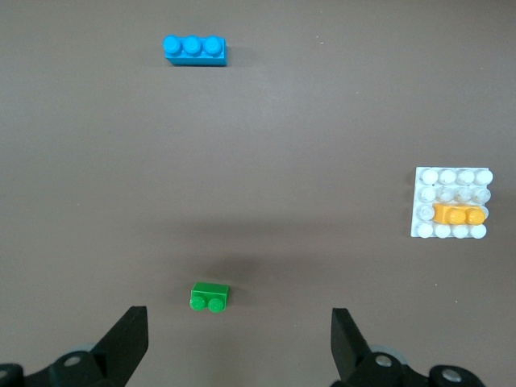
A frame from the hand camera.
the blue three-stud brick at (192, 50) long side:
9.4 cm
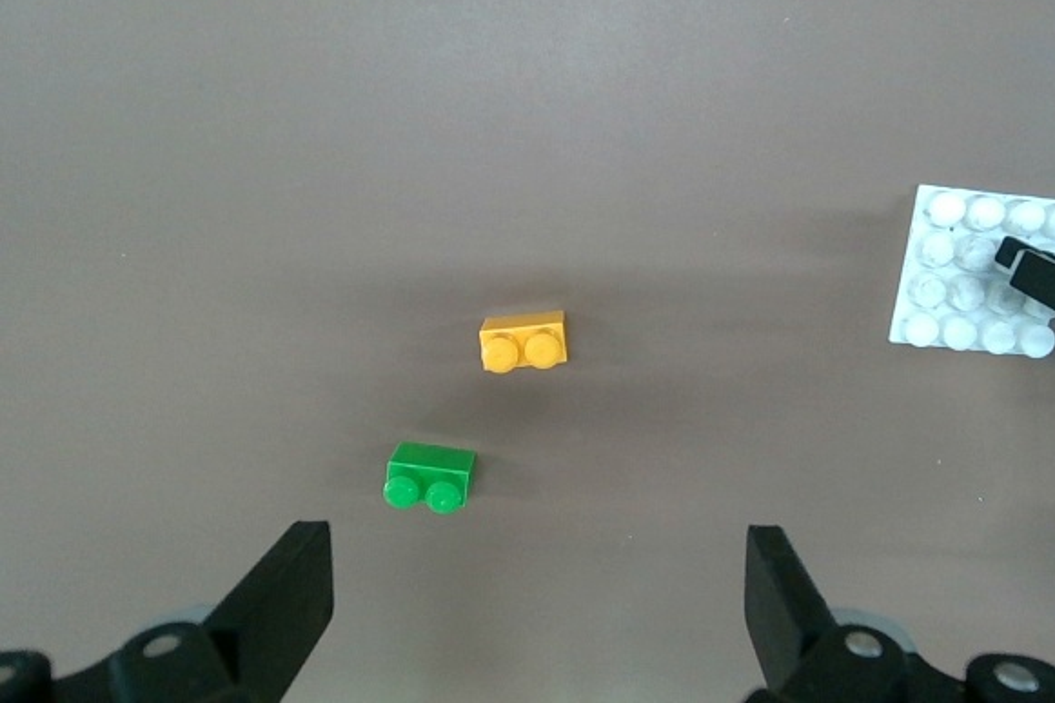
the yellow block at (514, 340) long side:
6.0 cm
